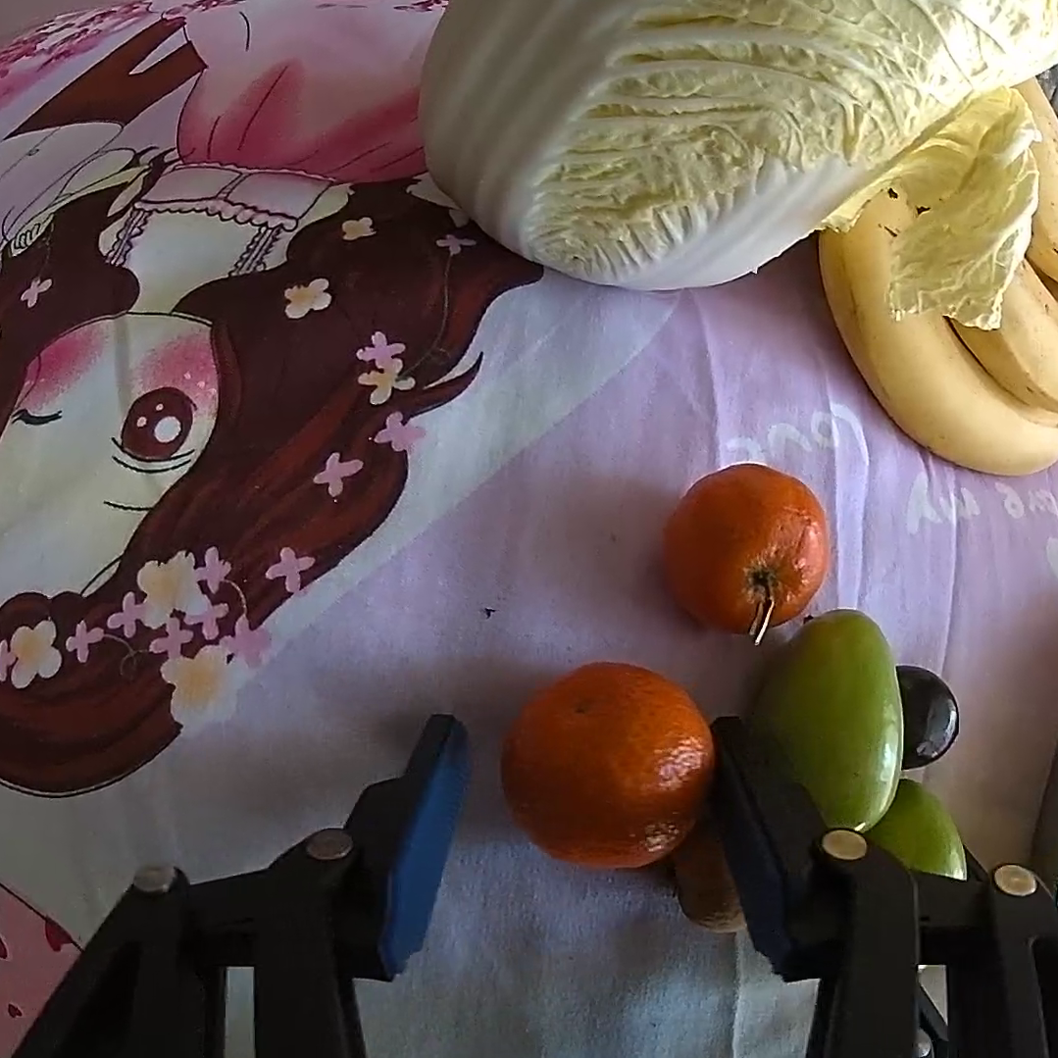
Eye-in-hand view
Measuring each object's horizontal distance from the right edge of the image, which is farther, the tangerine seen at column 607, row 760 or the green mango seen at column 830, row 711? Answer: the tangerine
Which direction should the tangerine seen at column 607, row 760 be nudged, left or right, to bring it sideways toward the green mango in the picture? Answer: right
